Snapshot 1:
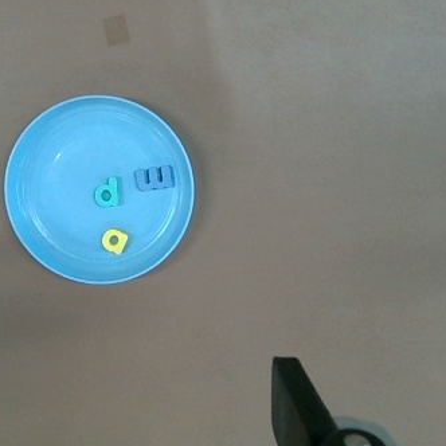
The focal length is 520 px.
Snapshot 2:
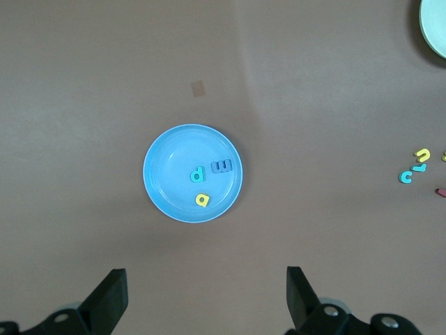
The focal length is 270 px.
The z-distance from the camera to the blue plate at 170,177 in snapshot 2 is fifty-five centimetres.
